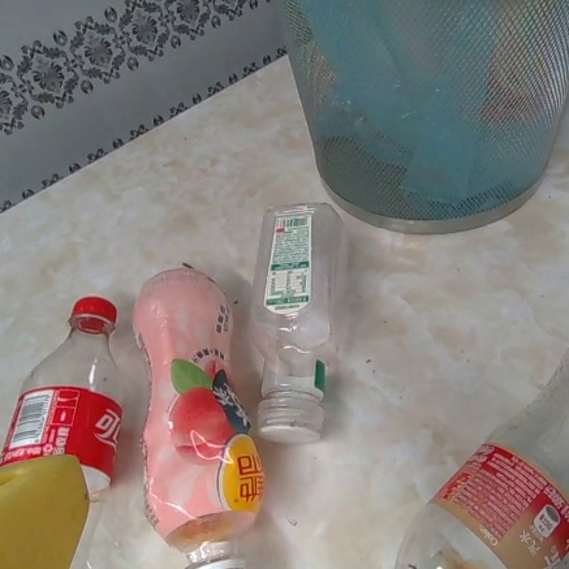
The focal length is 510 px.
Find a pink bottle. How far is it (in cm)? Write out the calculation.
Position in the image: (202, 469)
Edges: (143, 435), (249, 428)
Size in the image = √((249 − 143)² + (435 − 428)²) = 106 px
True size ≈ 5.8 cm
Distance = focal length × true size ÷ size in the image = 510 × 5.8 ÷ 106 = 27.9 cm
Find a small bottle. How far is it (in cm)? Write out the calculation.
Position in the image: (301, 261)
Edges: (286, 441), (304, 205)
Size in the image = √((304 − 286)² + (441 − 205)²) = 237 px
True size ≈ 16.1 cm
Distance = focal length × true size ÷ size in the image = 510 × 16.1 ÷ 237 = 34.6 cm
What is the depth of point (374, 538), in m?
0.291
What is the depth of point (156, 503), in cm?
25.8
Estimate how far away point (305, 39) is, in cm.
32.5
